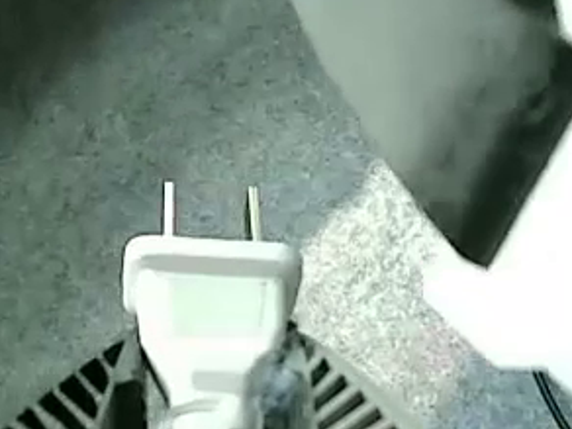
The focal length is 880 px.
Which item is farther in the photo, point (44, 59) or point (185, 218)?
point (44, 59)

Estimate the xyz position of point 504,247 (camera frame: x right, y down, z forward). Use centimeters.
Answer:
(1.8, 0.3, 7.7)

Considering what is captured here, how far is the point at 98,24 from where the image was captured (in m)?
0.488

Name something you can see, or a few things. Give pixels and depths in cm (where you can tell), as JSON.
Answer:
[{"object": "prongs", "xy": [169, 210]}, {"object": "white plug", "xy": [208, 302], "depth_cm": 12.8}]

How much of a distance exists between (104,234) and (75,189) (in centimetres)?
3.2

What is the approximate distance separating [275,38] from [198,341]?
1.212 ft

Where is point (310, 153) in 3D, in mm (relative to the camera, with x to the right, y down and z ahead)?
(12, -30, 435)

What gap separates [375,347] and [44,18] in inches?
10.46

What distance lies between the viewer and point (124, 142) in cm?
44.4

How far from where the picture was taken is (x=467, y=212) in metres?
0.078

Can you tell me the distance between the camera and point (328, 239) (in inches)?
16.12

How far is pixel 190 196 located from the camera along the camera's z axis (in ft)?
1.394

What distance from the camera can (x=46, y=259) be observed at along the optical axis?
40.9cm

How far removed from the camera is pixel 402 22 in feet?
0.268

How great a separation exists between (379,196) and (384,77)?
1.107 ft

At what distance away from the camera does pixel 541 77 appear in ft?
0.221

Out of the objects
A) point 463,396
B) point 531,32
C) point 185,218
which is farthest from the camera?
point 185,218

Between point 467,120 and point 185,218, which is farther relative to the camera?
point 185,218
